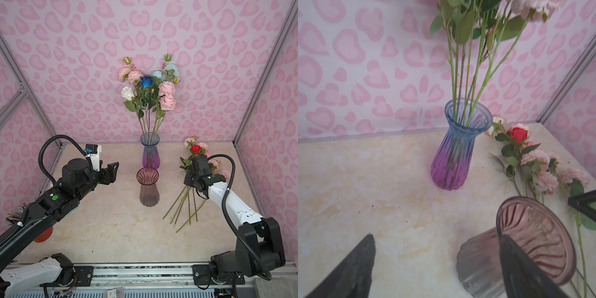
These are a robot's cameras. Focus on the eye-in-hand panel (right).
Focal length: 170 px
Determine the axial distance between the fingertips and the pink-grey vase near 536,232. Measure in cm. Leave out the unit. 9.9
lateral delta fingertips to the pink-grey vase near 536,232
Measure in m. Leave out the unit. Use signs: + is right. 0.146
